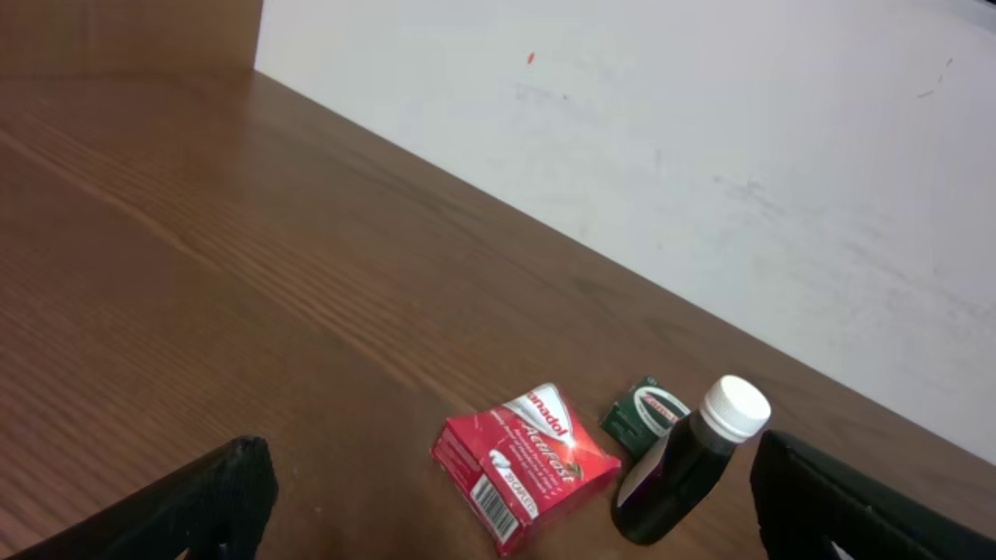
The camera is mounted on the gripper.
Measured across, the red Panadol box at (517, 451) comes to 3.2 in.
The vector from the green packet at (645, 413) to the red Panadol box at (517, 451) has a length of 5.1 in.
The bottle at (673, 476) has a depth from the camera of 10.8 in.
